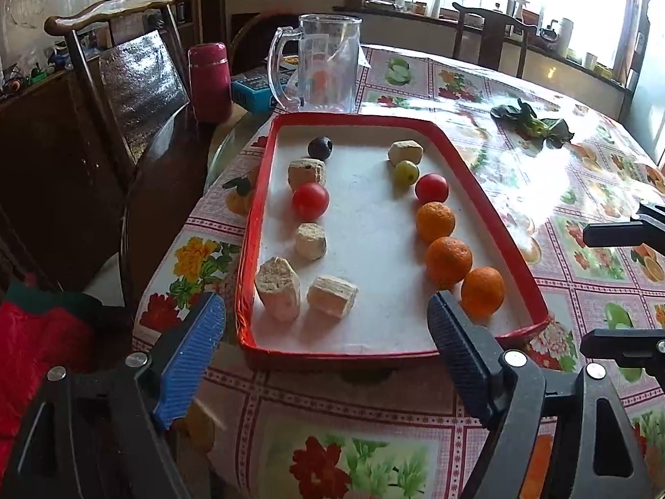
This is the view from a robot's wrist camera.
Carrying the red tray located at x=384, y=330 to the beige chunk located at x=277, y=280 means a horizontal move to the left in the frame.
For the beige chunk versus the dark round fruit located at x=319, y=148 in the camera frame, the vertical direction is down.
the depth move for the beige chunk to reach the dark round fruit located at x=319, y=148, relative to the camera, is farther
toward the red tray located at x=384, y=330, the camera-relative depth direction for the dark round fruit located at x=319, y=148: closer
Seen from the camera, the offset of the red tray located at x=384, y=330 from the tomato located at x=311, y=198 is 51 millimeters right, 90 millimeters down and 66 millimeters back.
